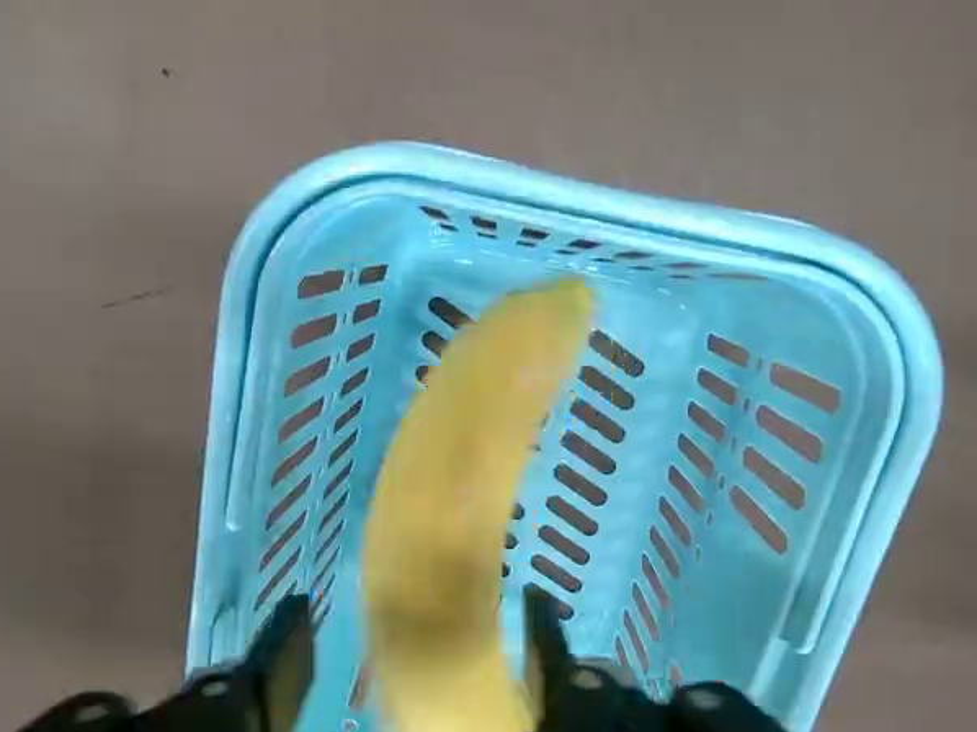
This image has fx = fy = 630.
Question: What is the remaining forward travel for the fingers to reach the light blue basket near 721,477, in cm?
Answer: Roughly 10.7 centimetres.

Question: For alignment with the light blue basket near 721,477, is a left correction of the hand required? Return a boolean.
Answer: False

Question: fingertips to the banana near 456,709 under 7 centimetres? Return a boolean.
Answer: True

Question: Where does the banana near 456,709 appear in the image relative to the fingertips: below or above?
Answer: Below.

